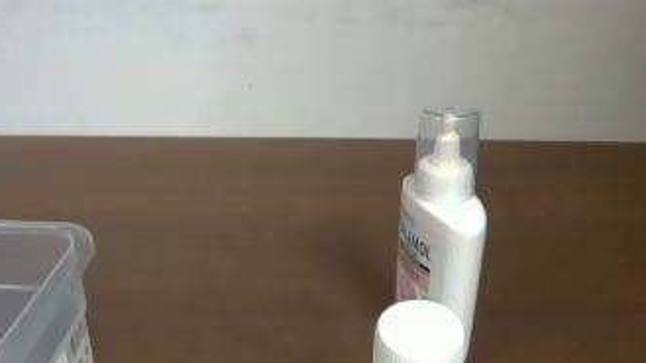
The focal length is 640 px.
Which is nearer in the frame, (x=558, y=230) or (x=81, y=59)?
(x=558, y=230)

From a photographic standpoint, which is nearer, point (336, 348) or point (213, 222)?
point (336, 348)

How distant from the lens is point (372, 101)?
0.612m

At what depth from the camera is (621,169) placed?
56.0cm

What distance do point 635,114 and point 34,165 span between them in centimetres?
56.2

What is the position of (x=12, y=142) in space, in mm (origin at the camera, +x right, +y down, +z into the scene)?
(-296, -37, 629)

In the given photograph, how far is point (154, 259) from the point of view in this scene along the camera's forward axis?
44.6cm

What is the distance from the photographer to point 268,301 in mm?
402

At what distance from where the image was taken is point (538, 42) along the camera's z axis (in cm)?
57.6

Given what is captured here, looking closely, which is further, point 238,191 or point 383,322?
point 238,191

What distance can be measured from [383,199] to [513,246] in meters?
0.114

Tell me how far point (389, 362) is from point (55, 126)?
539 mm

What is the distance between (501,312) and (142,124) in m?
0.406

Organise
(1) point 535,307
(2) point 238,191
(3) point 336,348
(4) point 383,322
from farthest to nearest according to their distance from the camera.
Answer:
(2) point 238,191
(1) point 535,307
(3) point 336,348
(4) point 383,322

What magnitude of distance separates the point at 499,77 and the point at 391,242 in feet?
0.746

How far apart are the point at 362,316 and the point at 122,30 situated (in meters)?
0.367

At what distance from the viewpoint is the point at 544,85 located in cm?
59.5

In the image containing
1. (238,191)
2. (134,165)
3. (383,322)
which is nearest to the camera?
(383,322)

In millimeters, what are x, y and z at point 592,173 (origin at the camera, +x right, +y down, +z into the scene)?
(241, -7, 556)

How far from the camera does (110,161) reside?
1.936ft

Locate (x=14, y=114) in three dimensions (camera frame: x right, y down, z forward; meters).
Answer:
(-0.299, -0.064, 0.640)

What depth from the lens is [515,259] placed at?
43.7cm

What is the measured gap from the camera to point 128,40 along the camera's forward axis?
1.970ft
